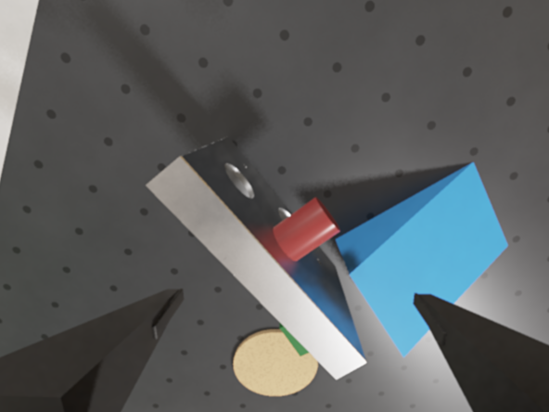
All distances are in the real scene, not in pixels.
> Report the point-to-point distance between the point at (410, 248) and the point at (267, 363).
19.2 cm.
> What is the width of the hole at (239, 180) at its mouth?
2.6 cm.
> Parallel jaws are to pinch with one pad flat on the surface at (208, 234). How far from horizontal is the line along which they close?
90°.
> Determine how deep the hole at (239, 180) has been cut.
0.4 cm.
